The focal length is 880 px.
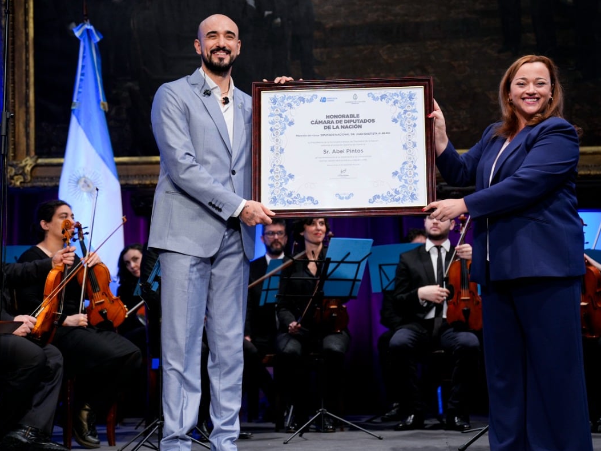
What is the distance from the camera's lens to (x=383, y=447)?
5330 millimetres

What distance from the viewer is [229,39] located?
3.81 metres

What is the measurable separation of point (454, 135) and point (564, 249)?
17.5ft

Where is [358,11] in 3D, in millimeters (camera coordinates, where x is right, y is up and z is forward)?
(586, 2174, 8858)

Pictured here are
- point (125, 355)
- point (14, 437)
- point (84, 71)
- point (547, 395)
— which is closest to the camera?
point (547, 395)

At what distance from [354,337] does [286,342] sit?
7.89 feet

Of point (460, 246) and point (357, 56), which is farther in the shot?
point (357, 56)

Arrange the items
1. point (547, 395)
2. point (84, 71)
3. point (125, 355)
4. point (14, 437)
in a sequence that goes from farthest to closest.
point (84, 71), point (125, 355), point (14, 437), point (547, 395)

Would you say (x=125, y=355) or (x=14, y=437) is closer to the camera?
(x=14, y=437)

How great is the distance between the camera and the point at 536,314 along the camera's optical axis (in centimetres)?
351

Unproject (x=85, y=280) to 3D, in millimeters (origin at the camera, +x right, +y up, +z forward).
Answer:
(-1437, -363, 5906)

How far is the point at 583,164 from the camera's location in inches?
332

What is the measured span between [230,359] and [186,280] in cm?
39

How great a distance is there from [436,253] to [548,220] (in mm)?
3500

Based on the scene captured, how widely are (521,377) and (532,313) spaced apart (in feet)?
0.90

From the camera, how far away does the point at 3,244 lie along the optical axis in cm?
376

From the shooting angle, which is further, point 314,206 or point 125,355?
point 125,355

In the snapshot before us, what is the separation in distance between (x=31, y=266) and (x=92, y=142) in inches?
127

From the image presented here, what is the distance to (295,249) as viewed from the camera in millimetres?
7330

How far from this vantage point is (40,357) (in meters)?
4.75

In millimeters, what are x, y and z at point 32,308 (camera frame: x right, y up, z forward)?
(-1690, -523, 5595)

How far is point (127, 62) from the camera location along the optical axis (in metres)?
8.94

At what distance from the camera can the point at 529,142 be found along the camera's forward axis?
144 inches
